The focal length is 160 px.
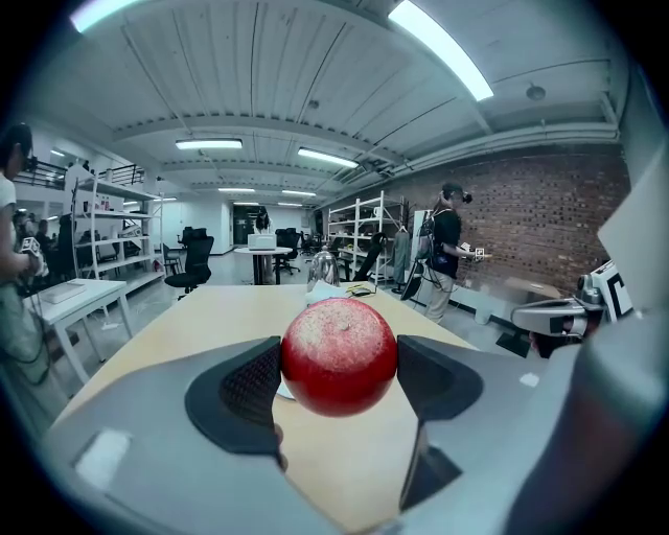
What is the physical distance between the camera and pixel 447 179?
7.515ft

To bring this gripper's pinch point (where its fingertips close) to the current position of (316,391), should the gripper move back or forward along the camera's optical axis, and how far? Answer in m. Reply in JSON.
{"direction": "back", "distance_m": 0.040}

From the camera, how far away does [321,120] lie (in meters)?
1.976

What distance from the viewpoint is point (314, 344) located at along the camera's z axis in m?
0.074

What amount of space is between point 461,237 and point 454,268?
151.8cm

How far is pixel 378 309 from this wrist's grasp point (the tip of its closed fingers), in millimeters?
553

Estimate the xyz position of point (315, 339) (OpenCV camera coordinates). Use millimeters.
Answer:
(-12, 38, 75)

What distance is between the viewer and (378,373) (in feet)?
0.237

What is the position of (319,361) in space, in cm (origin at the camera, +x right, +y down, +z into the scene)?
(-0.9, 4.9, 7.1)

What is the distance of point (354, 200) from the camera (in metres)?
4.952

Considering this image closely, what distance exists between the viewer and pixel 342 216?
506.6 centimetres

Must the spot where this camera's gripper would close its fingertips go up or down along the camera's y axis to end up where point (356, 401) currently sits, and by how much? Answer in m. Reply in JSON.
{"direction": "down", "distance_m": 0.022}

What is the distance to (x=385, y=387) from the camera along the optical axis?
0.244 ft

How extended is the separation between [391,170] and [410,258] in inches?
76.31

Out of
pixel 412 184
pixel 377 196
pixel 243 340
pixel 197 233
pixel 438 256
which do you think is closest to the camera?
pixel 243 340

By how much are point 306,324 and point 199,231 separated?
2.794 metres

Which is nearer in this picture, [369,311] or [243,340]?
[369,311]

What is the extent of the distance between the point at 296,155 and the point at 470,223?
3.766m

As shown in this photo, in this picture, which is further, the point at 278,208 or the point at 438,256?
the point at 278,208

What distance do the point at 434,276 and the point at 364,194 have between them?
3.934 m

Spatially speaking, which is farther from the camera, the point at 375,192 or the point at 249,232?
the point at 249,232

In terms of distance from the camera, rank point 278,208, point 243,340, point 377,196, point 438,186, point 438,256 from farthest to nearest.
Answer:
point 278,208 > point 377,196 > point 438,186 > point 438,256 > point 243,340

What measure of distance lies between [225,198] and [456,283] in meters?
7.227

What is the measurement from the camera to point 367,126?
2.077 meters

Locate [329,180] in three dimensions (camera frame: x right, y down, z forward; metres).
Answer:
(-0.239, -2.446, 4.310)

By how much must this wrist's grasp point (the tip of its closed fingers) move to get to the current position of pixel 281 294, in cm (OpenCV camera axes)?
(-27.7, 9.4, 61.5)

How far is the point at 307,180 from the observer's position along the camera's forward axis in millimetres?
4684
